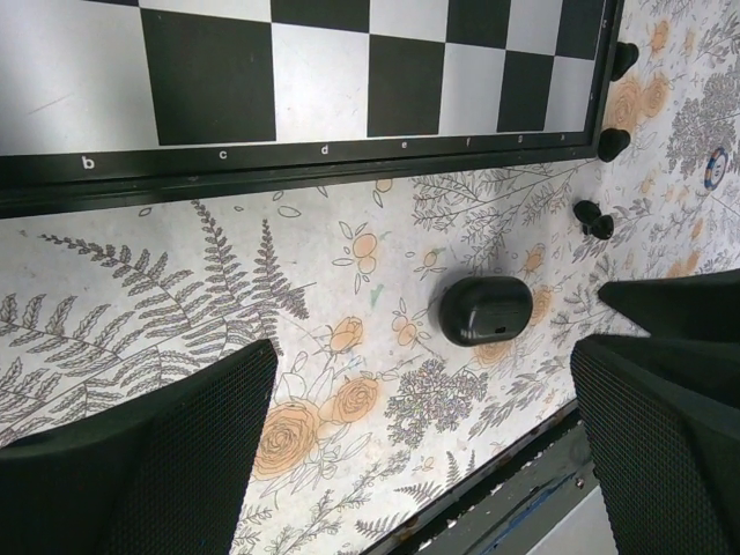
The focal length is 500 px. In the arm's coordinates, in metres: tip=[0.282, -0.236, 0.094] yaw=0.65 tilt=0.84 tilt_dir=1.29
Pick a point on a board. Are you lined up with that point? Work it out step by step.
Board: at (101, 89)
Spot straight below the gripper: (294, 267)
Error right in the picture ≈ -0.058 m
Error up in the picture ≈ 0.071 m
Picture right, in the arm's axes = (cos(yaw), sin(yaw)) = (cos(0.65), sin(0.65)) = (0.796, 0.605)
Picture up, in the arm's axes = (-sin(yaw), cos(yaw)) = (-0.605, 0.796)
Move = error right · picture right + error up · picture up = -0.058 · (0.796, 0.605) + 0.071 · (-0.605, 0.796) = (-0.089, 0.021) m
New position = tip + move = (0.282, -0.236) + (-0.089, 0.021) = (0.193, -0.215) m
Distance to move = √((-0.089)² + 0.021²) = 0.091 m
Lined up (within 0.02 m)? 0.091 ≥ 0.02, so no
